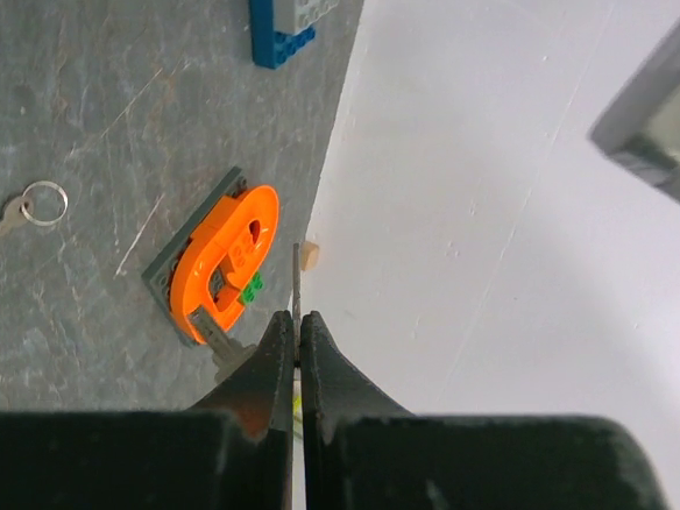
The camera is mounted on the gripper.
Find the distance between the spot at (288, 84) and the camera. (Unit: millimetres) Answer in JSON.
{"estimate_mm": 463}
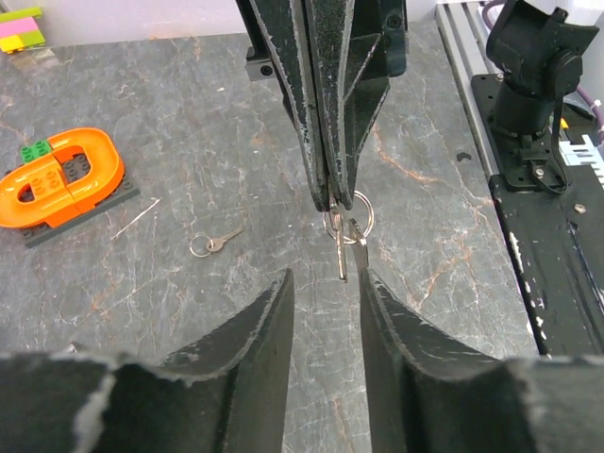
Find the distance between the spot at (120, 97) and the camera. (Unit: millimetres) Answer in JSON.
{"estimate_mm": 601}
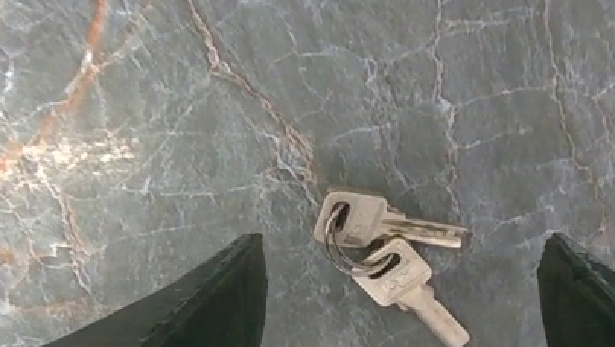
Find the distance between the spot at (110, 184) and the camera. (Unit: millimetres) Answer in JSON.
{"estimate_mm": 167}
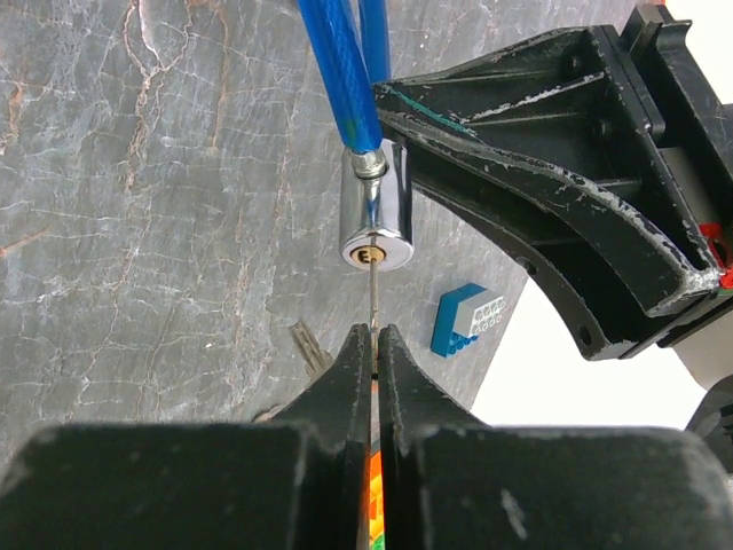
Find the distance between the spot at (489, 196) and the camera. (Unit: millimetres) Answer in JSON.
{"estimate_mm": 179}
